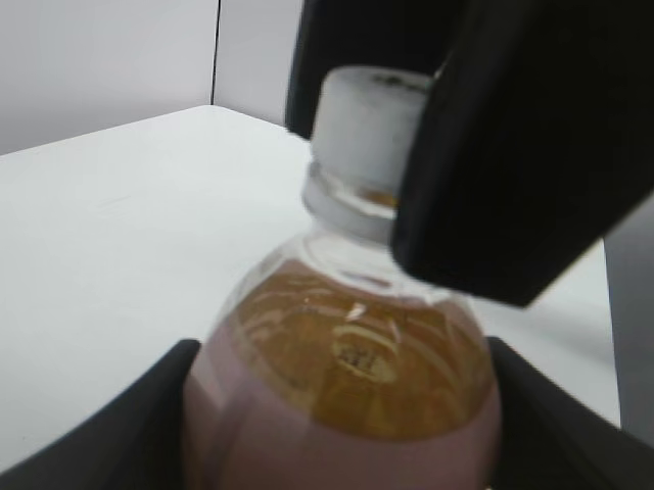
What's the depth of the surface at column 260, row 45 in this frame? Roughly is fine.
About 70 cm.
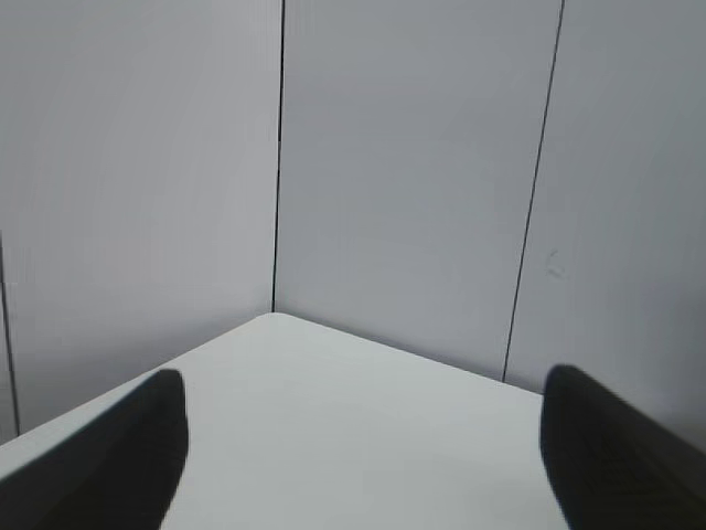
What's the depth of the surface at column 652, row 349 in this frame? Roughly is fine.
About 62 cm.
